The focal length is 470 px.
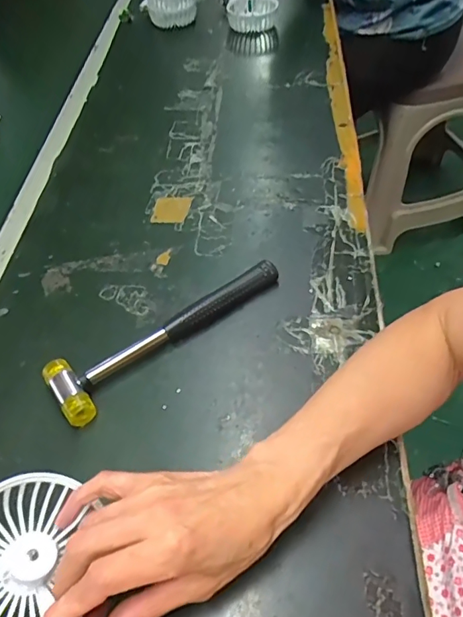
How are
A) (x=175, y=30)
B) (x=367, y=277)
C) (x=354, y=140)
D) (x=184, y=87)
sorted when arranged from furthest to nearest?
(x=175, y=30) → (x=184, y=87) → (x=354, y=140) → (x=367, y=277)

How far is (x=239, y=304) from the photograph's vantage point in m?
0.469

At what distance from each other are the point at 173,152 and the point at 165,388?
359 millimetres

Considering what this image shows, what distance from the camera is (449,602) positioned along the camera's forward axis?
1.185ft

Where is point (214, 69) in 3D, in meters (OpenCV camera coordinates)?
(-0.027, -0.389, 0.775)

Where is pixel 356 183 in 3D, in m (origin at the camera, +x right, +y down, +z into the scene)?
(0.153, -0.153, 0.579)

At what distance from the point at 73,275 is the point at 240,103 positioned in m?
0.374

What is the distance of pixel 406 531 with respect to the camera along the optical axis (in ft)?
1.109

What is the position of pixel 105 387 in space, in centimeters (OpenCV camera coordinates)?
(-11.5, 7.3, 43.2)

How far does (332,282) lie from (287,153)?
10.29 inches

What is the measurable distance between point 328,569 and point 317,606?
0.024m

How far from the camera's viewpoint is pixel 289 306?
0.468 m

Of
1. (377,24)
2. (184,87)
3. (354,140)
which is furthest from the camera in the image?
(377,24)

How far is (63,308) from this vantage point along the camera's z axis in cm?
48.7

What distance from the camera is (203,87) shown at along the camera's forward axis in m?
0.738

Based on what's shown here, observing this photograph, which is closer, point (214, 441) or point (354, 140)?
point (214, 441)

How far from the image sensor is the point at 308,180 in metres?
0.587

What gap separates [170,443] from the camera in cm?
39.2

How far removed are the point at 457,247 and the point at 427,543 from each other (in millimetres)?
1165

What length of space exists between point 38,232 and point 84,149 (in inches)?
6.13

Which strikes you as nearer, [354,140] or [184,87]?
[354,140]

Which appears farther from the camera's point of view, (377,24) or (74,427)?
(377,24)

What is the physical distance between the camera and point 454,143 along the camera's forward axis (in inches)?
60.41
